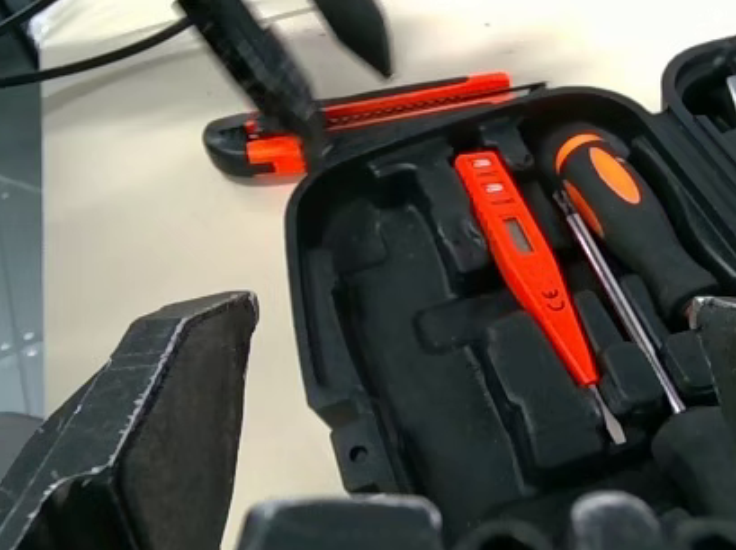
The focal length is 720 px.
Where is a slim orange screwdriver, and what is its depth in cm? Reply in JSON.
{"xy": [528, 263], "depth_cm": 23.6}
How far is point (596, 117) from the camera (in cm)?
27.7
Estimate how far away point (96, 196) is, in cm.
31.7
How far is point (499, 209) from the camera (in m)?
0.250
